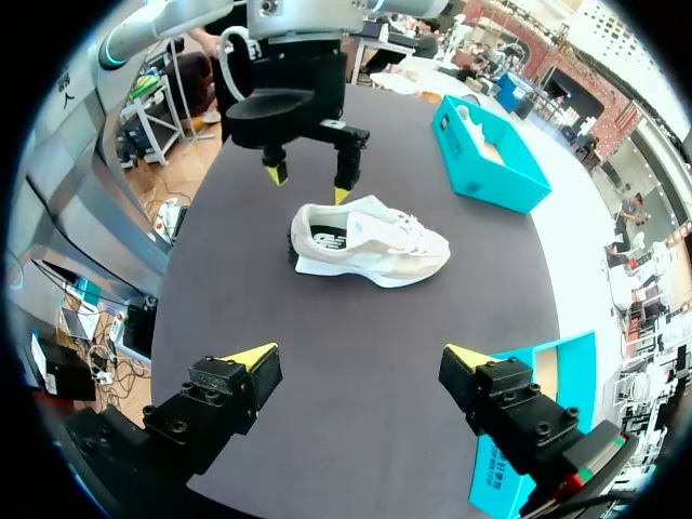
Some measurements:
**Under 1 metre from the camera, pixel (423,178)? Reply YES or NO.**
YES

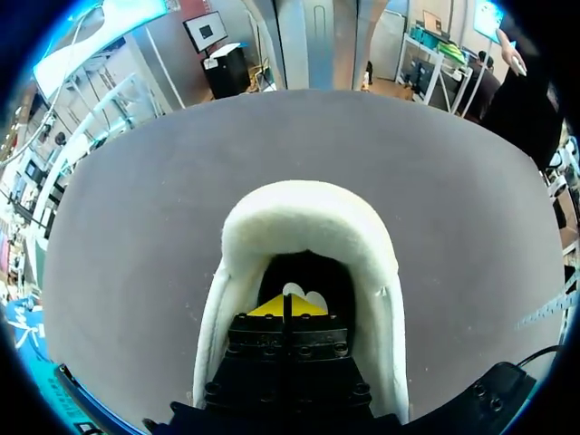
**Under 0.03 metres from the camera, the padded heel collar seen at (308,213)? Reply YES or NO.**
NO

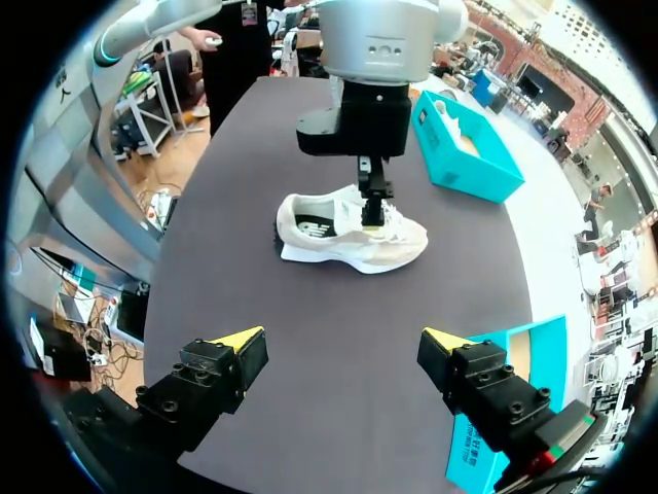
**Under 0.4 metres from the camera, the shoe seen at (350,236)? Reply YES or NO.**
YES

